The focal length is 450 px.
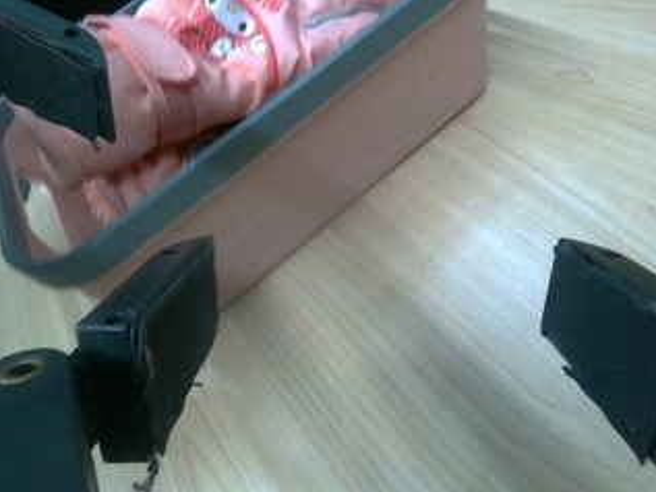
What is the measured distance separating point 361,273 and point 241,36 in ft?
0.42

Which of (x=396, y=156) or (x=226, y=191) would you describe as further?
(x=396, y=156)

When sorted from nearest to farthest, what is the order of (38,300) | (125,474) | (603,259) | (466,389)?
1. (603,259)
2. (466,389)
3. (125,474)
4. (38,300)

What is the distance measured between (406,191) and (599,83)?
0.396 feet

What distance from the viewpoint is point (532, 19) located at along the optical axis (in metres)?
0.29

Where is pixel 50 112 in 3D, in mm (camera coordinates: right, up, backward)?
(-68, 33, -110)

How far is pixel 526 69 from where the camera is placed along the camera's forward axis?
26.6 centimetres

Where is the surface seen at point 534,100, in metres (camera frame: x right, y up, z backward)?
(0.117, 0.082, -0.250)

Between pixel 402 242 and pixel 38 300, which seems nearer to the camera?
pixel 402 242

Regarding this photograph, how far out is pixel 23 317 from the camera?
295mm

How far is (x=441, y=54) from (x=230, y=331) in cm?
17.7

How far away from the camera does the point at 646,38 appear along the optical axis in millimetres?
247

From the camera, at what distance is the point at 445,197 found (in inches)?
9.26

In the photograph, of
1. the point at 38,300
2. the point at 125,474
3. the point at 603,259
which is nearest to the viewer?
the point at 603,259

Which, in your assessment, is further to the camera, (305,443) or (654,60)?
(654,60)

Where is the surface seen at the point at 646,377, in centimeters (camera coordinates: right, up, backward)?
(4.7, -2.0, -6.6)

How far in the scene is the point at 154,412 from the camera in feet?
0.22

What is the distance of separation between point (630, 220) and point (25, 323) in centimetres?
34.6

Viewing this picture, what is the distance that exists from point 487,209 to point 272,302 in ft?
0.39

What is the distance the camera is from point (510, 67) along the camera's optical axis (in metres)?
0.27

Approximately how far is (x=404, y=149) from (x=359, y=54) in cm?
7.5

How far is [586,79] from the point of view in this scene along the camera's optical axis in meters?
0.25

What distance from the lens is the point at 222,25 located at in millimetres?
208
